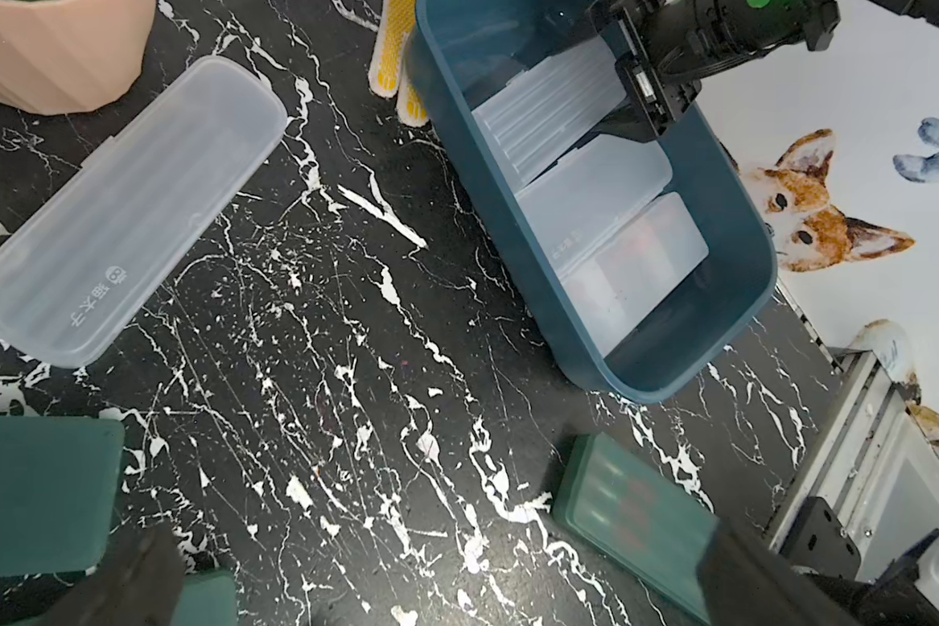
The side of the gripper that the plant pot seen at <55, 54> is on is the left.
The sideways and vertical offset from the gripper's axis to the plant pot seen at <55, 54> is 8.0 inches left and 1.8 inches up.
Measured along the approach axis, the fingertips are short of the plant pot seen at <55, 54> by 9.1 inches.
